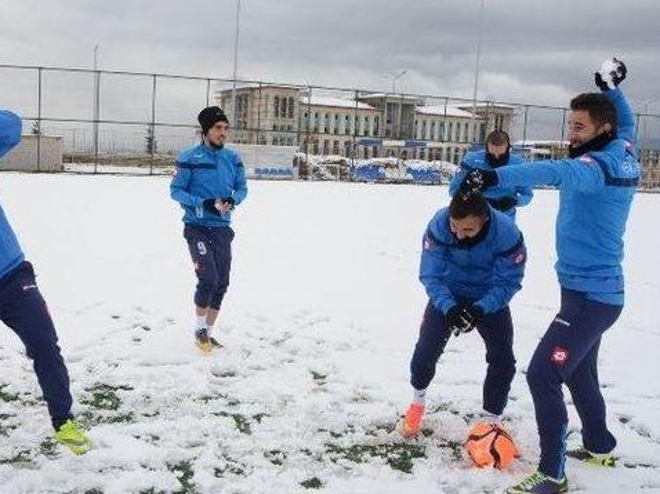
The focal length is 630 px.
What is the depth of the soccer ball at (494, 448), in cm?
352.7
